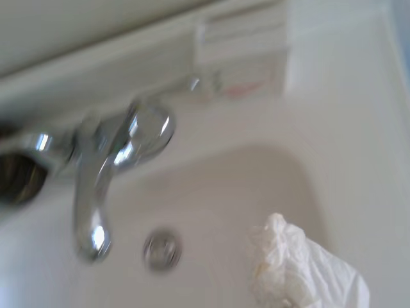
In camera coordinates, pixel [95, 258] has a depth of 36.9 cm.
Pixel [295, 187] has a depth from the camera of 52.2 cm.
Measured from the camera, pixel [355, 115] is 52.8 cm away.
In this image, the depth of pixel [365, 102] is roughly 53.0 cm.
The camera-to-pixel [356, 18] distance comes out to 56.2 cm.
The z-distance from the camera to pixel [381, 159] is 50.5 cm.
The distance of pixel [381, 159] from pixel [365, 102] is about 8.3 cm.
